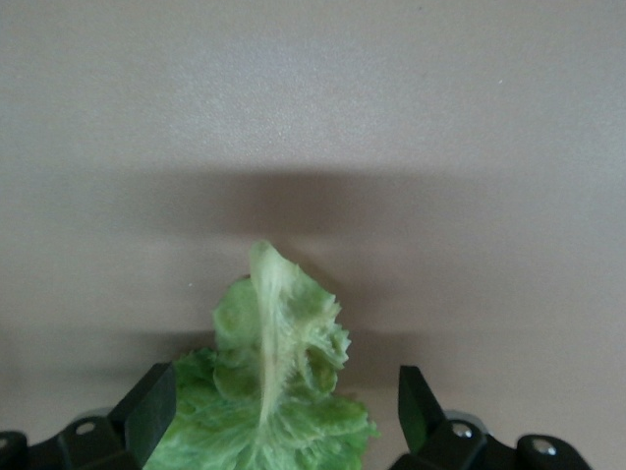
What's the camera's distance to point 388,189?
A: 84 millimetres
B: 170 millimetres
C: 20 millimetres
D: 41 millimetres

B: 170 millimetres

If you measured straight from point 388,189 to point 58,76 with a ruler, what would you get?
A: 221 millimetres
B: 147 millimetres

B: 147 millimetres

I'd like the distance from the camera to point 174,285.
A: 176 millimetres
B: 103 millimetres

A: 176 millimetres

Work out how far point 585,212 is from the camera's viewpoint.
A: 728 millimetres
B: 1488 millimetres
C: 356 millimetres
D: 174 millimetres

D: 174 millimetres

